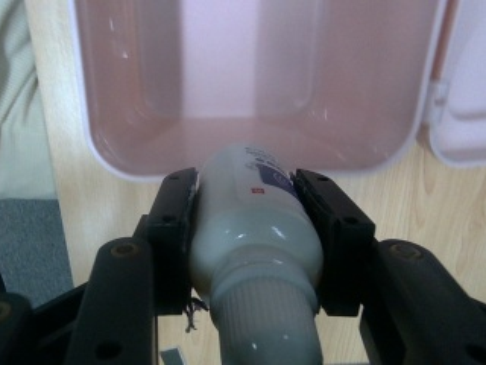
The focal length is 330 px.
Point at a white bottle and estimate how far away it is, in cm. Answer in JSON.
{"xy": [255, 250], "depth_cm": 6.7}
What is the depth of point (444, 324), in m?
0.050
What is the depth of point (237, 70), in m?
0.263
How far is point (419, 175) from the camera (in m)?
0.310
